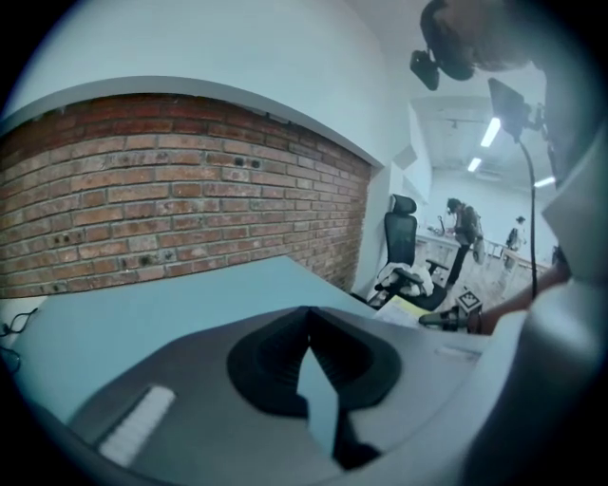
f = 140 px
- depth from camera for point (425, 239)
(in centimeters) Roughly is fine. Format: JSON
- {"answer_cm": 168}
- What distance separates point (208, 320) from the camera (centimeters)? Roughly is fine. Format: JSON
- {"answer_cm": 29}
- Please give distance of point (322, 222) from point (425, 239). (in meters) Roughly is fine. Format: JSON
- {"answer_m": 1.77}
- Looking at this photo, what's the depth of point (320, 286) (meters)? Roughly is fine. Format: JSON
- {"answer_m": 0.51}
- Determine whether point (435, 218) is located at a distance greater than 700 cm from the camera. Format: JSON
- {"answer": false}
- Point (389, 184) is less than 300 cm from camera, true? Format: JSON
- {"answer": true}
